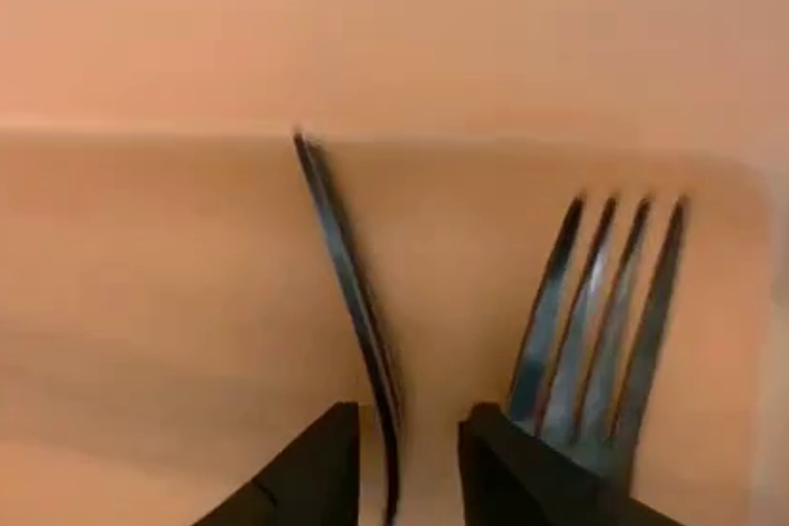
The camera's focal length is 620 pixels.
The left-right offset of the orange tray at pixel (20, 323) with respect to the end effector is 7cm left.
The distance between the camera and the orange tray at pixel (20, 323) comes out to 11cm.
On the wrist cam picture, the orange tray at pixel (20, 323) is away from where the fingers aim, vertically, by 2cm up.
Distance from the claw tips to the dark fork at pixel (363, 342) is estimated at 2cm.
